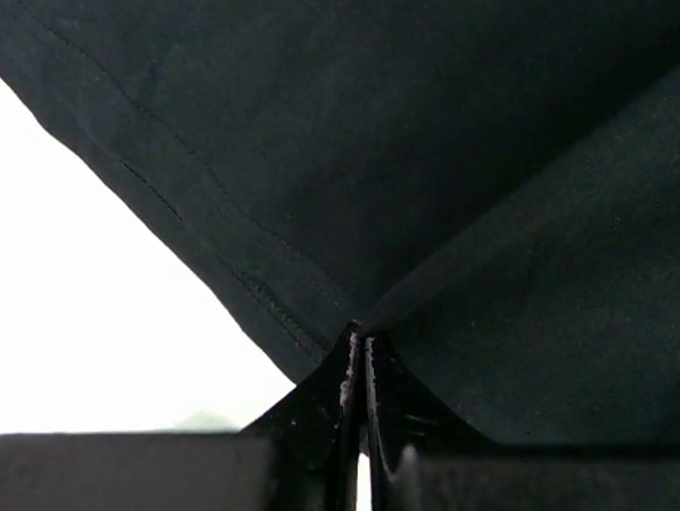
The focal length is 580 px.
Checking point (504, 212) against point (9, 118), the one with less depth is point (504, 212).
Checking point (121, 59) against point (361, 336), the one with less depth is point (361, 336).
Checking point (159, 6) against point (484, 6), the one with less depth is point (484, 6).
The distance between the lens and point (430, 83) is fourteen centimetres.
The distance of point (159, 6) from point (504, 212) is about eleven centimetres.
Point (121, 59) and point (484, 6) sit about eleven centimetres from each other.
